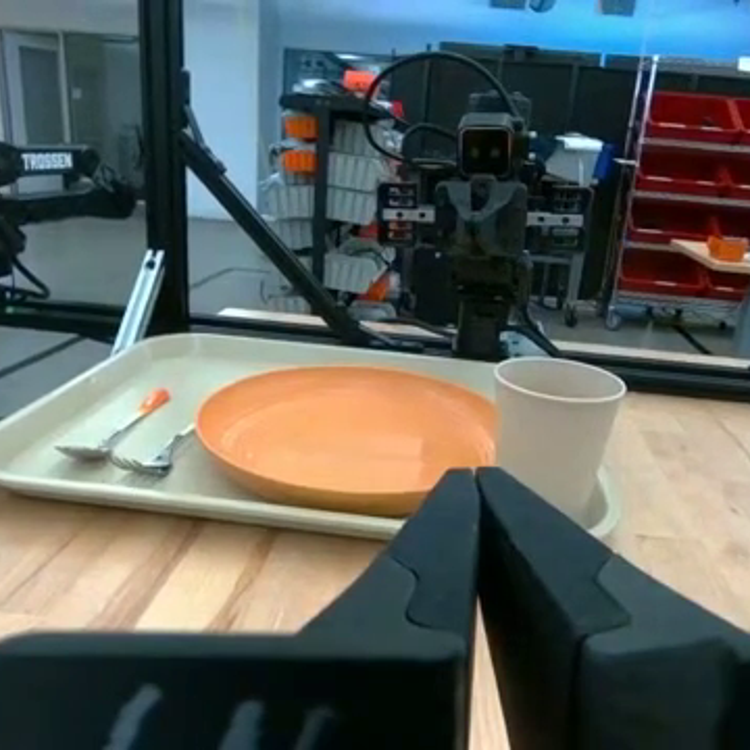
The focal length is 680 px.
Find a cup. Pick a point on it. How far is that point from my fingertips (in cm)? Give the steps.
Where the fingertips would meet: at (475, 491), depth ≈ 10.9 cm
Cup: at (576, 419), depth ≈ 38.1 cm
Forward = object depth − fingertip depth = 38.1 − 10.9 = 27.2 cm
Right of the fingertips ≈ 8.3 cm
Down from the fingertips ≈ 0.6 cm
Total distance = √(forward² + right² + down²) = √(27.2² + 8.3² + 0.6²) = 28.4 cm
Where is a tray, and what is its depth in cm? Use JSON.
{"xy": [190, 363], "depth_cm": 67.2}
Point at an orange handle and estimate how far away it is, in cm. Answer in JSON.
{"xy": [159, 396], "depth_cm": 58.3}
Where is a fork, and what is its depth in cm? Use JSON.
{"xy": [80, 451], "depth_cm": 48.4}
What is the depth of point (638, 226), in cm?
354.0
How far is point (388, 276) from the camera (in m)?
2.884
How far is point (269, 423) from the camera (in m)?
0.532
